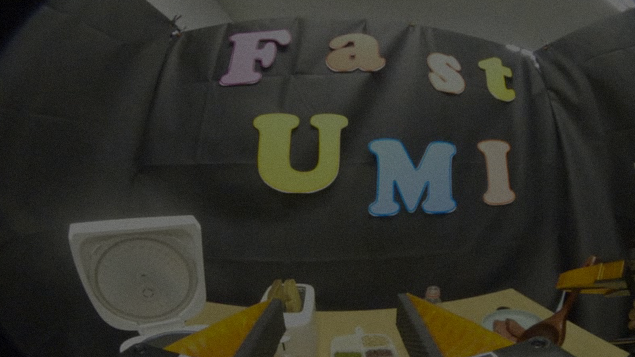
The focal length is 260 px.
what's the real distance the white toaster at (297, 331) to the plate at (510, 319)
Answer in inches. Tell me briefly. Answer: Approximately 26.4 inches.
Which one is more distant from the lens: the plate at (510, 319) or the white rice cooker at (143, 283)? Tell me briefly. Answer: Probably the plate.
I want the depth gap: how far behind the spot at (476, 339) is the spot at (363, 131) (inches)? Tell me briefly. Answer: Just about 34.9 inches.
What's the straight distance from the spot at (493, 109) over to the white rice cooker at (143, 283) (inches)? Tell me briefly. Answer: That's roughly 55.6 inches.
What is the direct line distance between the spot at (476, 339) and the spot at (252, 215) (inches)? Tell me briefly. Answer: Best guess: 36.4 inches.
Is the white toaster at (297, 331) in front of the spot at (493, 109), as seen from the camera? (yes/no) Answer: Yes
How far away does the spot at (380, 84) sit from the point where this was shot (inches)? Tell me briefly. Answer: Maybe 38.4 inches.
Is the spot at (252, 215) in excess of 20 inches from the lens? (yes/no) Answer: Yes
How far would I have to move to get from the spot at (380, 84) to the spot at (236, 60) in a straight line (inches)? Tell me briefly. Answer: About 25.9 inches apart.
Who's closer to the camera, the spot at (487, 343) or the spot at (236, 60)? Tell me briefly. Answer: That's the spot at (487, 343).
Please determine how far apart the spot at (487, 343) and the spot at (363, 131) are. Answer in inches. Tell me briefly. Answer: Roughly 37.2 inches in a straight line.
